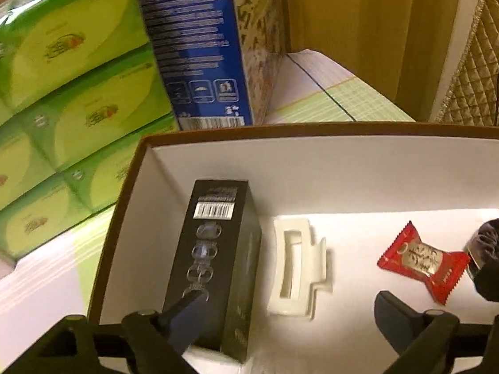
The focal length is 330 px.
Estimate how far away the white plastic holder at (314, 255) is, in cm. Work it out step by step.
Actual span ≈ 4.0 cm
Opposite edges: (275, 265), (326, 269)
Span in the image = √((326 − 275)² + (269 − 265)²) = 51 px
Depth = focal length × actual span ÷ span in the image = 330 × 4.0 ÷ 51 = 25.9 cm
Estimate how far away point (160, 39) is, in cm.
25.5
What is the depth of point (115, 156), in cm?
29.3
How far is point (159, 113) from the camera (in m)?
0.29
